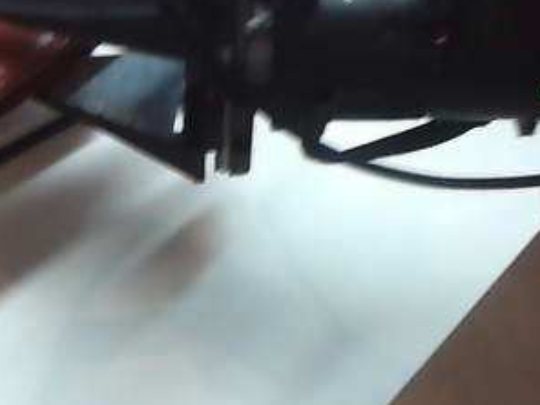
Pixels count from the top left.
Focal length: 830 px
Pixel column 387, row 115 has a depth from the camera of 30 cm.
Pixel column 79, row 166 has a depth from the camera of 37 cm.
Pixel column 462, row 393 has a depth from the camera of 134 cm.
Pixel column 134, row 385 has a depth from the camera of 33 cm.
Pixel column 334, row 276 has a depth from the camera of 40 cm.
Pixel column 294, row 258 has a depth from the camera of 39 cm.
